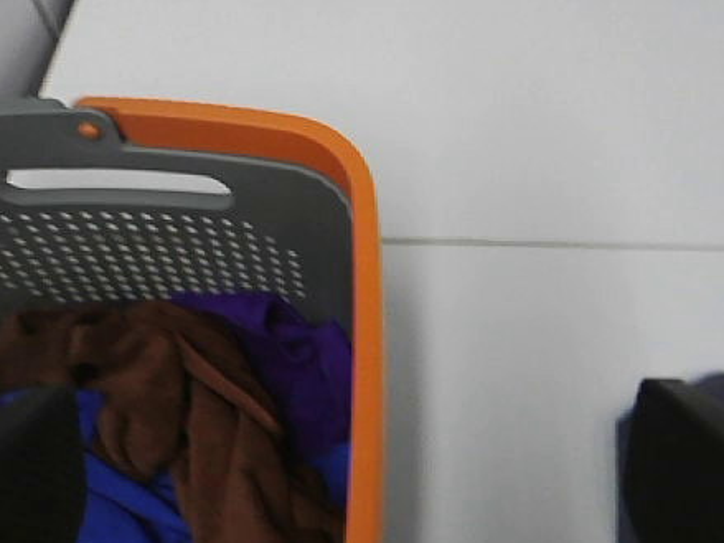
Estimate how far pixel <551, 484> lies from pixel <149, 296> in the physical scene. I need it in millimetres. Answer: Roughly 246mm in a straight line.
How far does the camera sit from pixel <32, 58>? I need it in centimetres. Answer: About 63.2cm.
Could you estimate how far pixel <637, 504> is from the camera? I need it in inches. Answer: Pixel <637, 504> sits about 4.7in away.
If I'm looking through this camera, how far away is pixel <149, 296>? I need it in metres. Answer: It's about 0.469m away.
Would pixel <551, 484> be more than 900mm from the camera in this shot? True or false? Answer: false
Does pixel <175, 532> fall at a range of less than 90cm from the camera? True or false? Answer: true
